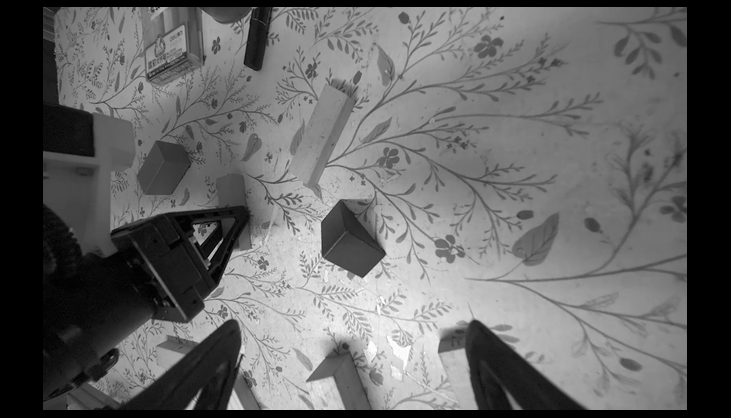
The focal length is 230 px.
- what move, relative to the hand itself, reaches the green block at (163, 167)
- Left 22.0 cm, up 0.4 cm, forward 19.5 cm.
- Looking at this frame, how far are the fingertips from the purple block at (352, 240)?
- Roughly 7.4 cm.
